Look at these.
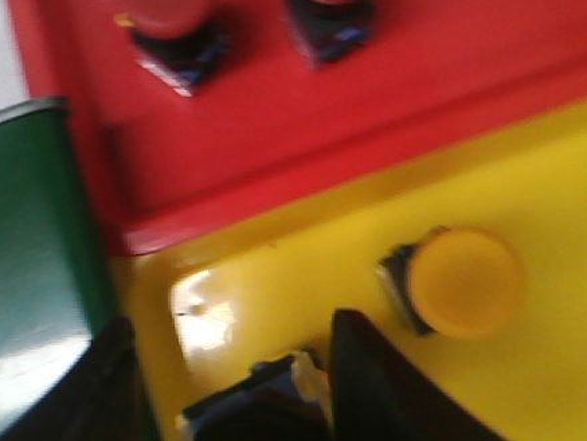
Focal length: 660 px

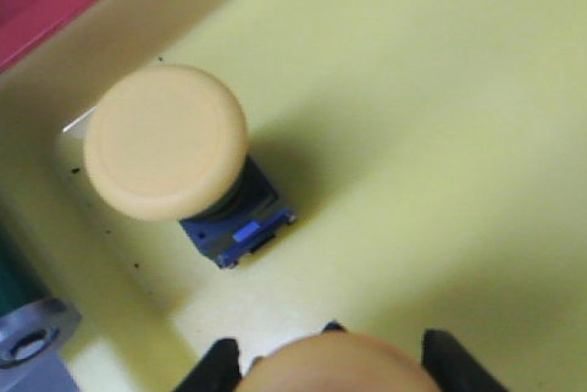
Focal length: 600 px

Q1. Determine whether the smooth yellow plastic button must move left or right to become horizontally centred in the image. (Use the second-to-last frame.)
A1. Left.

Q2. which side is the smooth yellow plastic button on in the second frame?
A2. Left.

